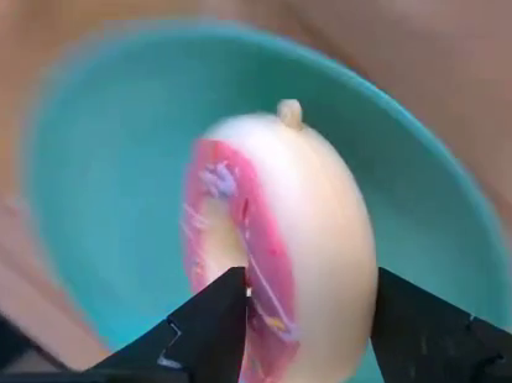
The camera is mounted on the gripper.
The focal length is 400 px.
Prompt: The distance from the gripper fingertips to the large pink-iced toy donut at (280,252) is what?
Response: 2.5 centimetres

